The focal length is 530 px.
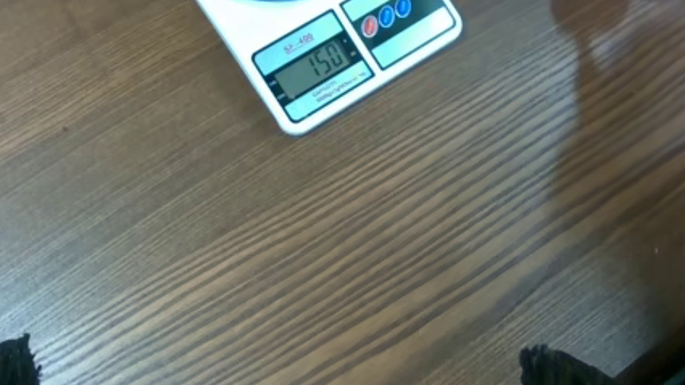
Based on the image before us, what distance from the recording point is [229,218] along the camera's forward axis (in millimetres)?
341

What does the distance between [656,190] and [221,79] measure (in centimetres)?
31.7

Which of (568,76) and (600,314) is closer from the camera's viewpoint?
(600,314)

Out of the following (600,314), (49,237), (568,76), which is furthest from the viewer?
(568,76)

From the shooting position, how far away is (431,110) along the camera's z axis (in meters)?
0.376

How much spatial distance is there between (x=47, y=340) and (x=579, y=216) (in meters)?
0.362

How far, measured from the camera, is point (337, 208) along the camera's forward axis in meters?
0.353

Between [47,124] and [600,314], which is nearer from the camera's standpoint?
[47,124]

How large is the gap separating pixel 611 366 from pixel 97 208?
1.164ft

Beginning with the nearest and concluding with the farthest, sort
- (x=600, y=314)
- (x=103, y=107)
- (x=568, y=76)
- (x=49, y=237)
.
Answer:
(x=49, y=237) < (x=103, y=107) < (x=600, y=314) < (x=568, y=76)

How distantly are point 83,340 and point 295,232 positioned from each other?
0.493ft

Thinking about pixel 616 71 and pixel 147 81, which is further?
pixel 616 71

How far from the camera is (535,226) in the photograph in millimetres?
372

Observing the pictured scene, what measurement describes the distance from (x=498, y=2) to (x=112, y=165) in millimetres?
304

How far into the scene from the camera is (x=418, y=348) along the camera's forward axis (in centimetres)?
34.5

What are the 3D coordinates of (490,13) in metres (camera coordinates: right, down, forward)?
(0.109, -0.133, 0.398)

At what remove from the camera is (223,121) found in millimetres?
352

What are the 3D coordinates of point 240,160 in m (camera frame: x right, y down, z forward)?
(-0.069, -0.022, 0.349)

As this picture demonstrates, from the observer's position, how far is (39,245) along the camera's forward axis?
0.319 metres

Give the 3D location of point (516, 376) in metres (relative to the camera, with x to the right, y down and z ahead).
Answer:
(0.112, 0.119, 0.352)

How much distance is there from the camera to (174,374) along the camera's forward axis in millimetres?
318

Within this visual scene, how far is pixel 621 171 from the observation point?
390mm

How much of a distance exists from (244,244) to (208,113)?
9.3 centimetres
